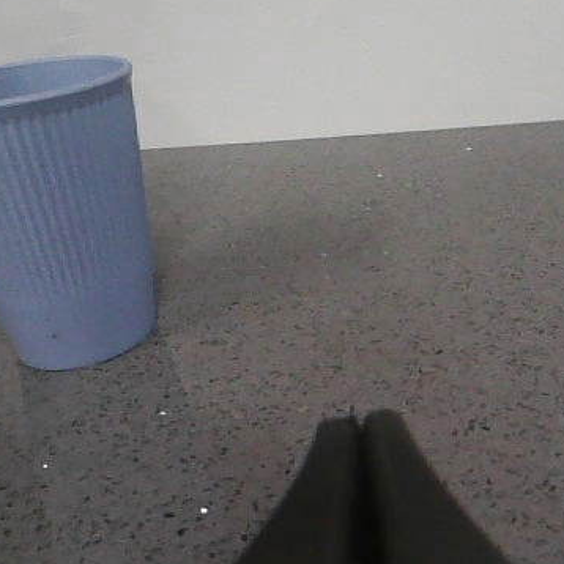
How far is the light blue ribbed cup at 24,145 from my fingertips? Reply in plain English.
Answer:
Right now, the light blue ribbed cup at 24,145 is 191 mm from the gripper tips.
